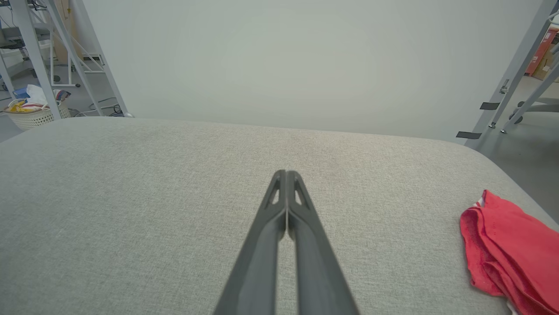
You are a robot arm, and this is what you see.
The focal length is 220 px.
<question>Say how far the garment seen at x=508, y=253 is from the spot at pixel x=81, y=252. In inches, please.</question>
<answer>18.4 in</answer>
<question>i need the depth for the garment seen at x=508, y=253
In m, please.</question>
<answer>0.210 m</answer>
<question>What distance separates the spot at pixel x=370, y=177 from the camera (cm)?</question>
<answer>33.4 cm</answer>
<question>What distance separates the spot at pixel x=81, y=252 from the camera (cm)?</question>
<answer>23.3 cm</answer>
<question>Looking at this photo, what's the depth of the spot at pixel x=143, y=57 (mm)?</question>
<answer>672 mm</answer>
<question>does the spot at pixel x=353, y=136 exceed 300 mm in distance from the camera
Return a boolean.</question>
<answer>true</answer>
